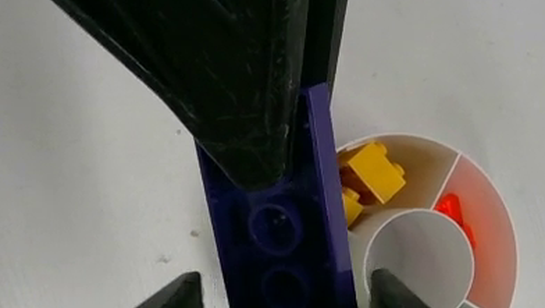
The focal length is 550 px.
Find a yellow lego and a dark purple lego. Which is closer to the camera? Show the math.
Yellow lego: at (369, 173), depth ≈ 30.8 cm
Dark purple lego: at (282, 248), depth ≈ 12.8 cm
Compare the depths: 12.8 < 30.8
Closer: dark purple lego
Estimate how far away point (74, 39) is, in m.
0.360
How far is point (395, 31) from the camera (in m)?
0.410
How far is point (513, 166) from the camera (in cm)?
43.0
